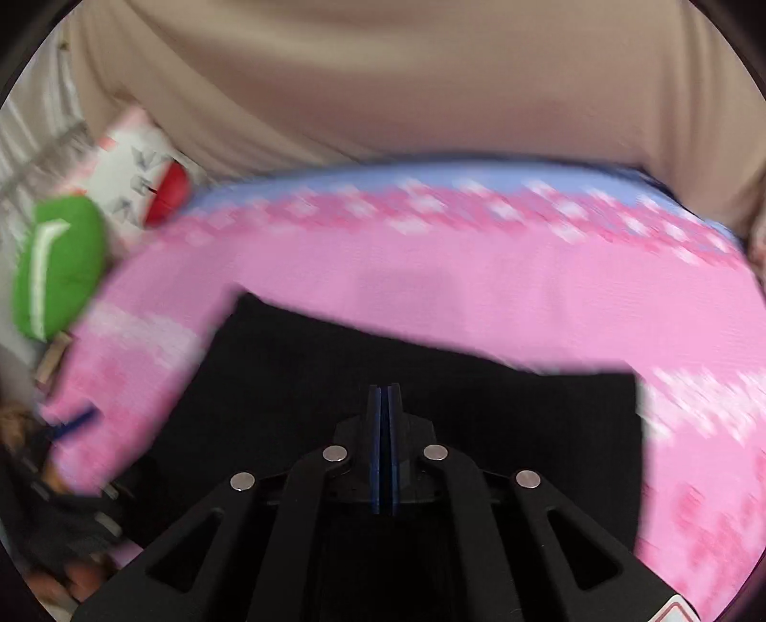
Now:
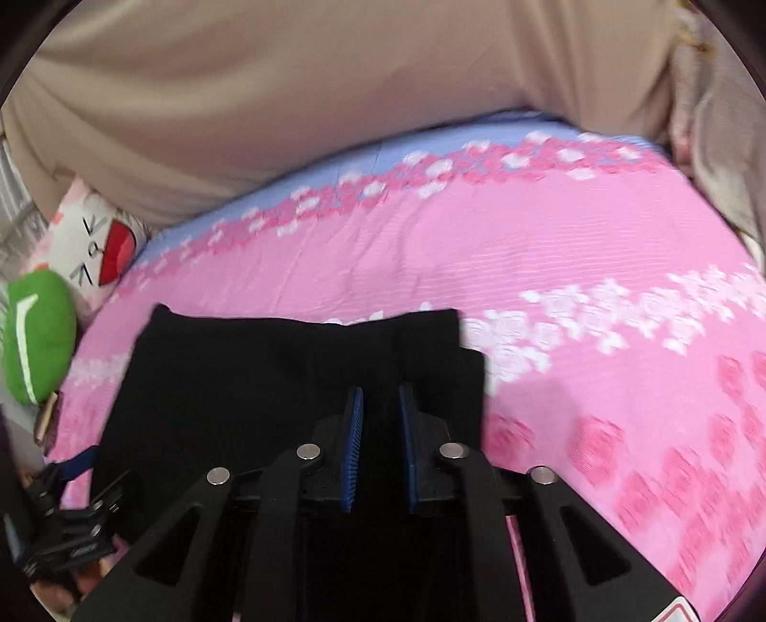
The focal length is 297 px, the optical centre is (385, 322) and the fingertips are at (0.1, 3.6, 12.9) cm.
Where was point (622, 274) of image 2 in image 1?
[713, 365]
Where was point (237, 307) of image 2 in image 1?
[352, 303]
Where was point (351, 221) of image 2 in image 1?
[487, 242]
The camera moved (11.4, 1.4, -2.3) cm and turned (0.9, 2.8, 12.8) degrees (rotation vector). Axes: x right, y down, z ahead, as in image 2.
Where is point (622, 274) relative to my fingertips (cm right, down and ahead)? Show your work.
In image 1: (713, 365)
Lens distortion: too large to triangulate
Depth ≈ 17.4 cm
Right of the camera ≈ 18.5 cm
Down from the camera ≈ -3.8 cm
From the fingertips = (right, down, depth) − fingertips = (18.5, -3.8, 17.4) − (0.1, 3.6, 12.9) = (18.4, -7.4, 4.5) cm
Between the fingers? no
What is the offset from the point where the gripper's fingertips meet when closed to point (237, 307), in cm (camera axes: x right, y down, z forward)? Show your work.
In image 1: (352, 303)
Lens distortion: too large to triangulate
Depth ≈ 28.1 cm
Right of the camera ≈ -15.3 cm
Down from the camera ≈ -1.6 cm
From the fingertips = (right, down, depth) − fingertips = (-15.3, -1.6, 28.1) − (0.1, 3.6, 12.9) = (-15.4, -5.2, 15.2) cm
Between the fingers? no
